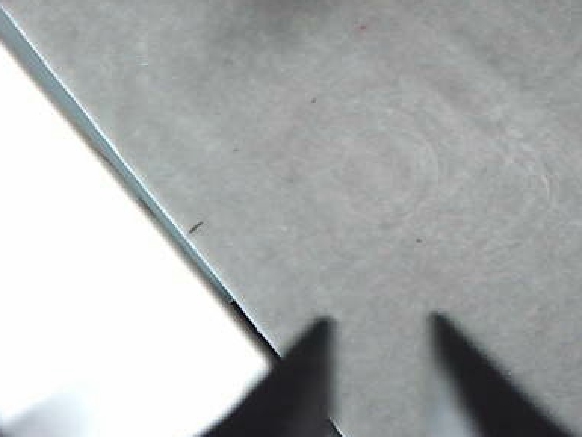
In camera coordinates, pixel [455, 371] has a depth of 4 inches.
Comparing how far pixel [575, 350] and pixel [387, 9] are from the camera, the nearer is pixel [575, 350].
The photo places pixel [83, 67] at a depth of 16 inches.
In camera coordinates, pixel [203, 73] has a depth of 15 inches.
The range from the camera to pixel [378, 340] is 13 inches.
